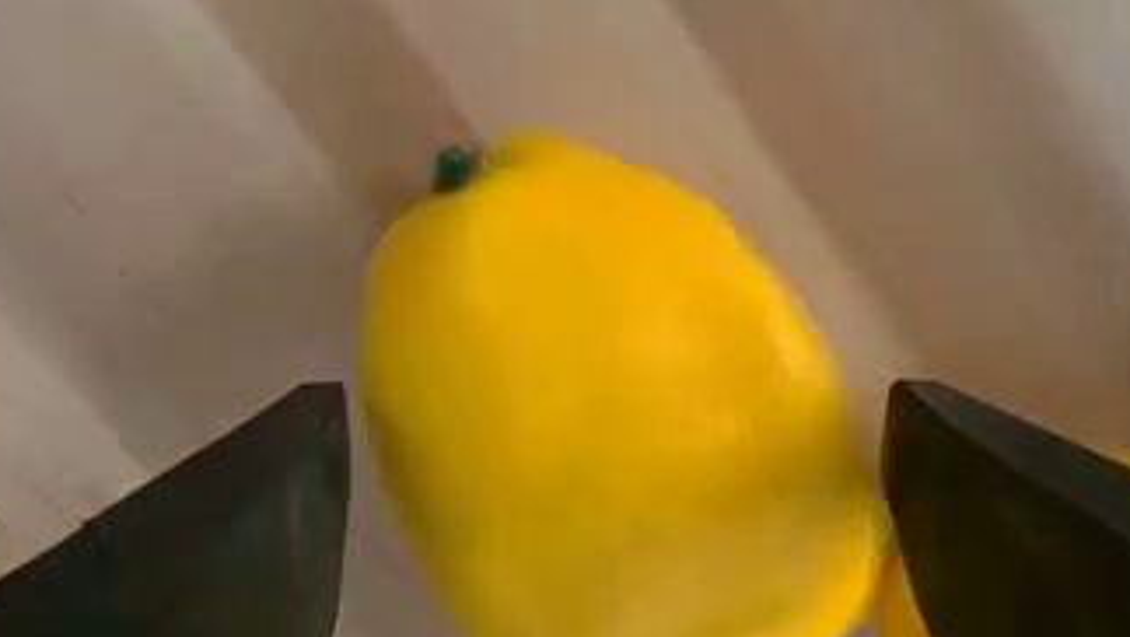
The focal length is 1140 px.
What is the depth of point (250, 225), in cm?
13.5
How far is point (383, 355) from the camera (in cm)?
11.0
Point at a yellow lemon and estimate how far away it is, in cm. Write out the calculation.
Position in the image: (613, 446)
Edges: (413, 543), (808, 317)
Size in pixels = √((808 − 413)² + (543 − 317)²) = 455 px
Physical size ≈ 4.4 cm
Distance = focal length × physical size / size in pixels = 1140 × 4.4 / 455 = 11.0 cm
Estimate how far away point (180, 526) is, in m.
0.075
